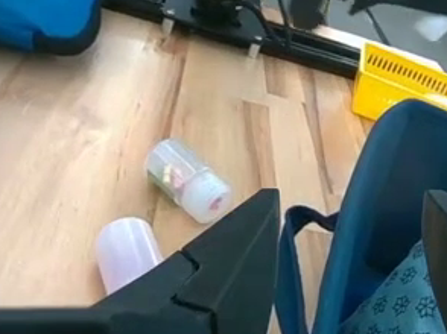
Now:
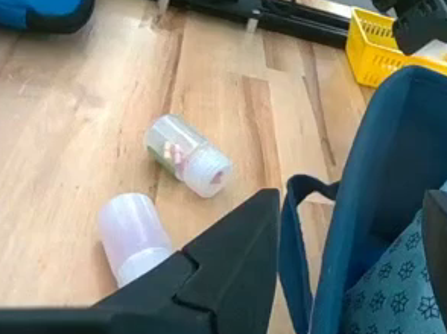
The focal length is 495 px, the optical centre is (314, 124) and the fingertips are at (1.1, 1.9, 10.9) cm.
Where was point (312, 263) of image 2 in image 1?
[308, 296]
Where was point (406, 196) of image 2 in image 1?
[402, 229]
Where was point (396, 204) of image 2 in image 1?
[392, 237]
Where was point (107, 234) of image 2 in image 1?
[104, 258]
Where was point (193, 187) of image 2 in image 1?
[192, 213]
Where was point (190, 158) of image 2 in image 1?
[189, 183]
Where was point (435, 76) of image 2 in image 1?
[433, 111]
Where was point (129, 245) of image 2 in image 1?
[125, 270]
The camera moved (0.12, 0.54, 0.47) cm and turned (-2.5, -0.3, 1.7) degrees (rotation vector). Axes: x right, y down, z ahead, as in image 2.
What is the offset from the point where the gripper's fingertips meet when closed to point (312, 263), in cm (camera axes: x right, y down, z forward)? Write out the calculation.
In image 1: (308, 296)
Lens distortion: small
With the camera's turn undone = (308, 296) rotated by (2.5, 0.3, -1.7) degrees = (315, 272)
Shift in y = 272 - 263 = 9 px, too small to triangulate
Depth by eye: about 33.3 cm
Right of the camera = (x - centre x) * depth / focal length = (312 - 314) * 33.3 / 495 = -0.1 cm
Down from the camera = (y - centre y) * depth / focal length = (263 - 124) * 33.3 / 495 = 9.4 cm
From the fingertips = (right, down, depth) - fingertips = (-0.1, 9.4, 33.3) - (1.1, 1.9, 10.9) = (-1.2, 7.5, 22.4) cm
Would the fingertips close on that exact spot? no
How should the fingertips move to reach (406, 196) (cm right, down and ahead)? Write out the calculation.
In image 1: (402, 229)
Lens distortion: small
With the camera's turn undone = (402, 229) rotated by (2.5, 0.3, -1.7) degrees = (407, 204)
Shift in y = 204 - 196 = 8 px, too small to triangulate
Depth by eye: about 35.2 cm
Right of the camera = (x - centre x) * depth / focal length = (406 - 314) * 35.2 / 495 = 6.5 cm
Down from the camera = (y - centre y) * depth / focal length = (196 - 124) * 35.2 / 495 = 5.1 cm
From the fingertips = (right, down, depth) - fingertips = (6.5, 5.1, 35.2) - (1.1, 1.9, 10.9) = (5.4, 3.2, 24.3) cm
Would the fingertips close on that exact spot? no
